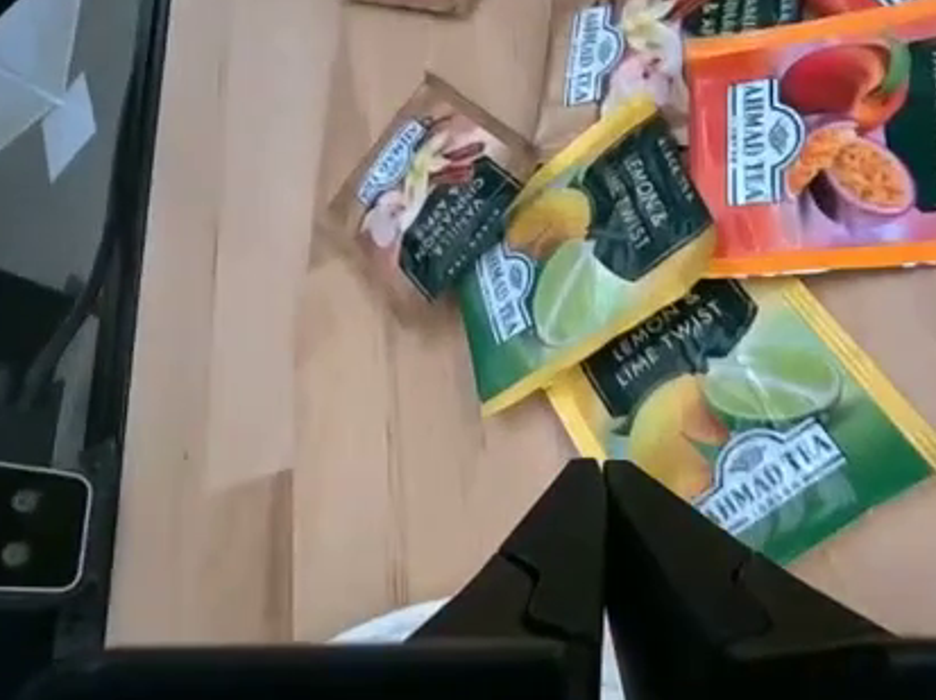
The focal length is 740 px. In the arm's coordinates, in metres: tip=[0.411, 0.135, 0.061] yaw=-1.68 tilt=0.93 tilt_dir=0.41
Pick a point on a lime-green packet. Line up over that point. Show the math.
Lime-green packet: at (751, 413)
Spot straight below the gripper: (750, 541)
Gap right in the picture ≈ 0.005 m
Gap up in the picture ≈ 0.027 m
Picture right, in the arm's axes = (cos(yaw), sin(yaw)) = (cos(-1.68), sin(-1.68)) = (-0.109, -0.994)
Picture up, in the arm's axes = (-sin(yaw), cos(yaw)) = (0.994, -0.109)
Move = gap right × picture right + gap up × picture up = 0.005 × (-0.109, -0.994) + 0.027 × (0.994, -0.109) = (0.026, -0.008) m
Target = tip + move = (0.411, 0.135) + (0.026, -0.008) = (0.437, 0.127) m
Distance to move = √(0.026² + (-0.008)²) = 0.027 m
Already lined up (within 0.02 m)? 0.027 ≥ 0.02, so no
